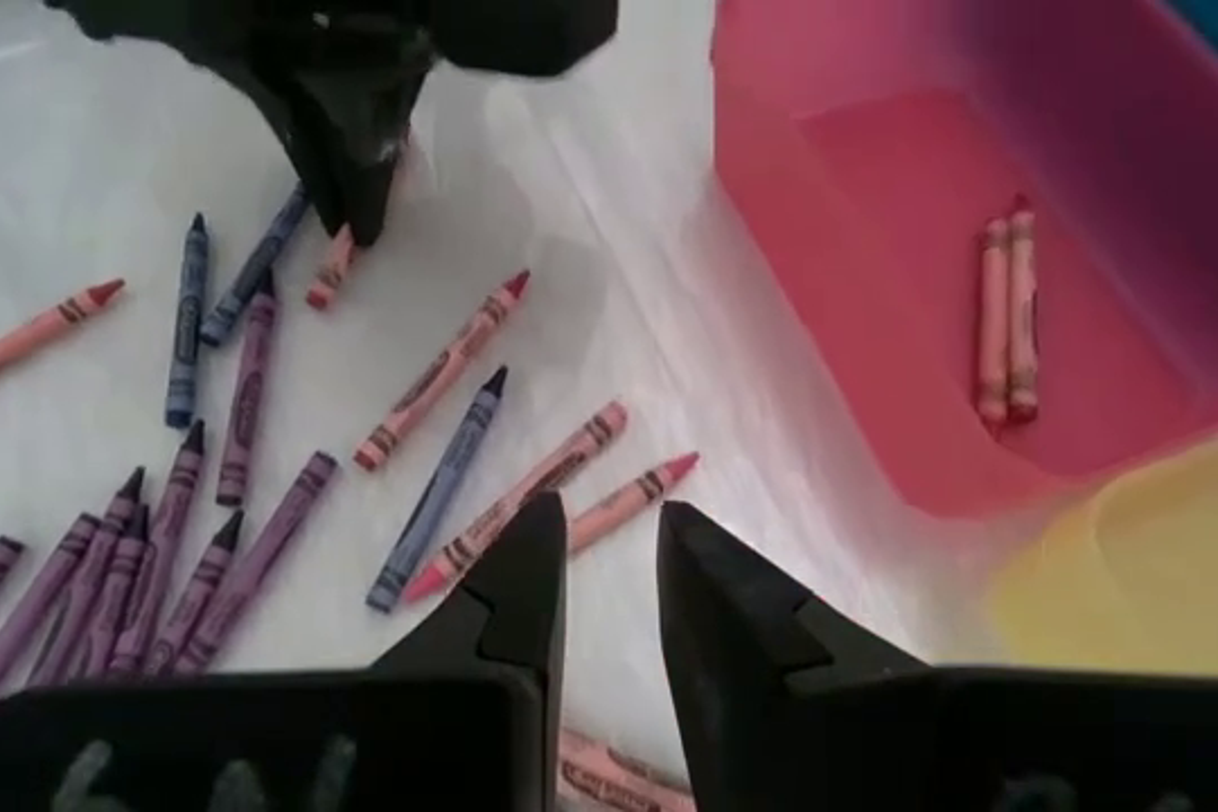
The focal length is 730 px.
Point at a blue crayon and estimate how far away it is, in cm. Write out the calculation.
Location: (449, 474)
Edges: (377, 610), (505, 369)
Apparent size = √((505 - 377)² + (610 - 369)²) = 273 px
True size ≈ 9.1 cm
Distance from the camera = focal length · true size / apparent size = 730 · 9.1 / 273 = 24.3 cm
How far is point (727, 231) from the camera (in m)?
0.286
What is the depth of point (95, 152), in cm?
31.4
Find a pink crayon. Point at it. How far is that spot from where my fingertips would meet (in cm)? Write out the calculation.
Where the fingertips would meet: at (617, 534), depth ≈ 10.9 cm
Pink crayon: at (479, 328), depth ≈ 26.5 cm
Ahead = object depth - fingertip depth = 26.5 - 10.9 = 15.6 cm
Right of the fingertips ≈ -3.5 cm
Down from the fingertips ≈ -4.8 cm
Distance = √(ahead² + right² + down²) = √(15.6² + (-3.5)² + (-4.8)²) = 16.7 cm
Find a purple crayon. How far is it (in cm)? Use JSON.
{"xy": [253, 567], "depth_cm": 23.4}
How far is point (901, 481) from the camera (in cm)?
23.7
